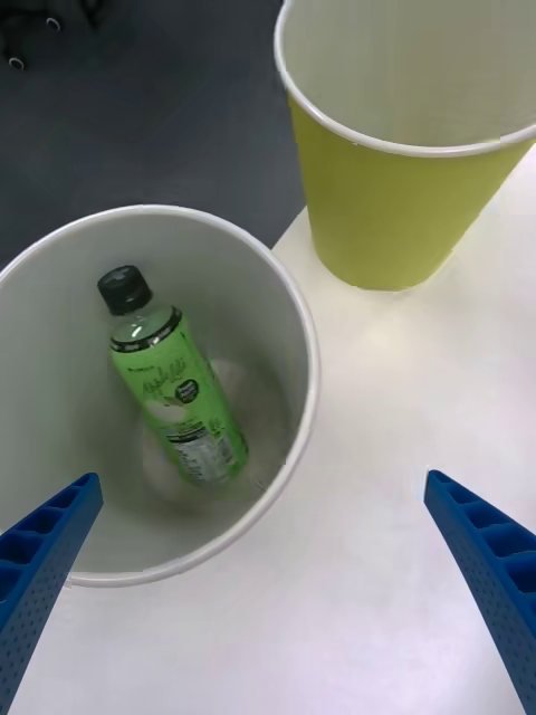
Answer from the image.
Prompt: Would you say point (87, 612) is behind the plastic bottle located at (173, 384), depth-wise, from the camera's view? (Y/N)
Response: Y

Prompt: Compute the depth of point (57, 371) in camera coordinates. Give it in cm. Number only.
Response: 31.9

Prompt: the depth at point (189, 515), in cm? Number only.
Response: 37.9

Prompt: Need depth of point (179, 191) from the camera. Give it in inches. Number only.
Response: 56.6

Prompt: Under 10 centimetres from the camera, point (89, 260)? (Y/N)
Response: N

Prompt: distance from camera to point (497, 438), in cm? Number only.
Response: 42.1

